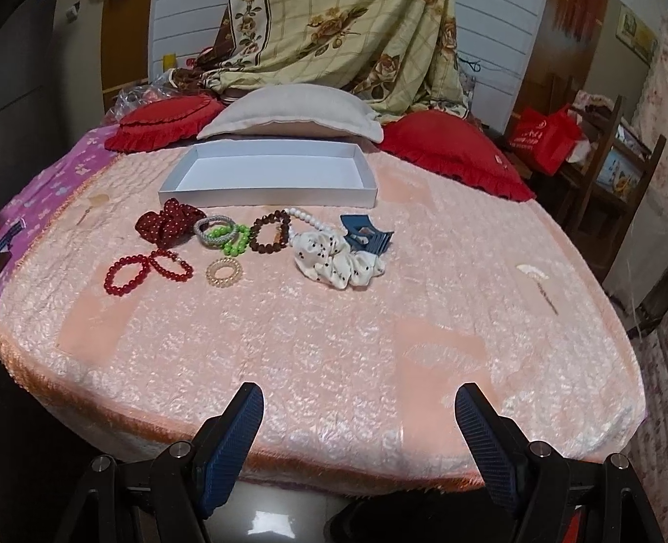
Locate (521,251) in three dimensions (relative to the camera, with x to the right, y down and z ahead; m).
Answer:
(0.311, -0.042, 0.437)

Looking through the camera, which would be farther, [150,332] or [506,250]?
[506,250]

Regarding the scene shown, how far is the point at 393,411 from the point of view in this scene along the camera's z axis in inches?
8.91

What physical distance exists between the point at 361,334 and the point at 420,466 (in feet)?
0.442

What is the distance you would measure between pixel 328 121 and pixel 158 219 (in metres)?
0.414

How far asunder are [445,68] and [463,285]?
3.406ft

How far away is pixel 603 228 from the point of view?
0.951 metres

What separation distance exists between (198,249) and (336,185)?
256 mm

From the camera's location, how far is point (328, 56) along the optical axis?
905 mm

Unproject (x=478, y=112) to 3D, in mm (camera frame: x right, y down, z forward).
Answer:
(660, -777, 1170)

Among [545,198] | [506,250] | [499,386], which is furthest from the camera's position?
[545,198]

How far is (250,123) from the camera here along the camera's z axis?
61.2 centimetres

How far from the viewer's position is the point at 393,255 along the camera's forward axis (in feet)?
1.241

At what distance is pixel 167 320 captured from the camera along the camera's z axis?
26.9 centimetres

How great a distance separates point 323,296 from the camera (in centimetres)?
31.4

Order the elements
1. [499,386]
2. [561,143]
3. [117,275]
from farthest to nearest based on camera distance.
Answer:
[561,143]
[117,275]
[499,386]

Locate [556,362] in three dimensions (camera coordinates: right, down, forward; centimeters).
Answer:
(26.3, 10.0, 27.3)

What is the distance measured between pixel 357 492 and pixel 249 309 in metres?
0.211

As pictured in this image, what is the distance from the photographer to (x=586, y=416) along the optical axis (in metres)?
0.217

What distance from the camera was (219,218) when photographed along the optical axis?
0.381 m

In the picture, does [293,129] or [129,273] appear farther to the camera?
[293,129]

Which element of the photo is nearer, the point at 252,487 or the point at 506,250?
the point at 506,250

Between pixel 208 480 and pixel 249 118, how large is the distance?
70.5 cm
